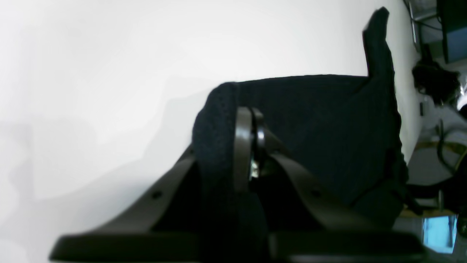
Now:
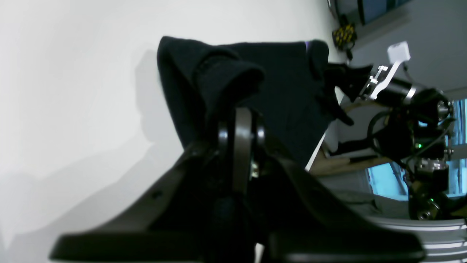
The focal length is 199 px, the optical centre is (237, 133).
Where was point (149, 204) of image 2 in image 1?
on the gripper
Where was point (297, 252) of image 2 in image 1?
on the gripper
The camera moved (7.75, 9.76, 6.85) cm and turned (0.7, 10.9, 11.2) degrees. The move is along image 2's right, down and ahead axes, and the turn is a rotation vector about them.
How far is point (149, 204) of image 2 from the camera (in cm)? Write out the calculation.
In image 1: it moves with the camera, so can't triangulate
Depth by eye ≈ 5.9 cm
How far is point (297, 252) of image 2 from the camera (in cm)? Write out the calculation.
In image 1: it moves with the camera, so can't triangulate
Depth by eye ≈ 3.8 cm
